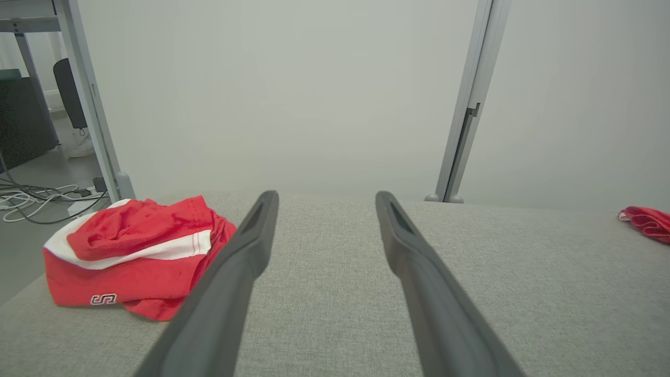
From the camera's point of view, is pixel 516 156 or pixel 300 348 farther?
pixel 516 156

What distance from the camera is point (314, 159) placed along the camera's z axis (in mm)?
725

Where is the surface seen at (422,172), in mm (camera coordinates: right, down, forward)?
(241, -29, 717)

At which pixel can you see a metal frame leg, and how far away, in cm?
[89,99], 72.8 cm

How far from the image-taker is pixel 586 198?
0.713m

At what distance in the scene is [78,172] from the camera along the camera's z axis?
1280 mm

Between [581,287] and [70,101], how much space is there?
210.9 centimetres

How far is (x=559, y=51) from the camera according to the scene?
1.874 feet

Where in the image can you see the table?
(324,279)

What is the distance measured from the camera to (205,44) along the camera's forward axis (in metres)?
0.618

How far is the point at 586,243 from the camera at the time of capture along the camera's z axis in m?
0.340

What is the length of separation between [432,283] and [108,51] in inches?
36.21

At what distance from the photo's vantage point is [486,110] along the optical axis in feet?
2.102

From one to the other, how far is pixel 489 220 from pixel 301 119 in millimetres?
491

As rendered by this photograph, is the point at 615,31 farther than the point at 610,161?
No

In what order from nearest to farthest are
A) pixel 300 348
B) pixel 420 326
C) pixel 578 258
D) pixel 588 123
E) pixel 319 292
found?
pixel 420 326 → pixel 300 348 → pixel 319 292 → pixel 578 258 → pixel 588 123

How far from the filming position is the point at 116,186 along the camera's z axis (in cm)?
83.0

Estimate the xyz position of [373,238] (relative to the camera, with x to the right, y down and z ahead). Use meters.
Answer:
(0.049, 0.073, 0.333)

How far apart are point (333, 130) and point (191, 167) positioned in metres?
0.445
